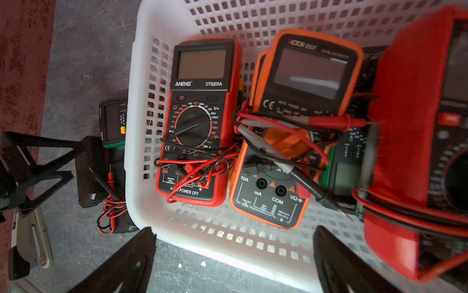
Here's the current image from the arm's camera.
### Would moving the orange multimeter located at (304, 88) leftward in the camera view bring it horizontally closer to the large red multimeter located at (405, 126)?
no

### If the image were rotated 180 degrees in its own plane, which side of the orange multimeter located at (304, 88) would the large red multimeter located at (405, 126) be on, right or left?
left

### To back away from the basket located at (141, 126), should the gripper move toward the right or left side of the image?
right

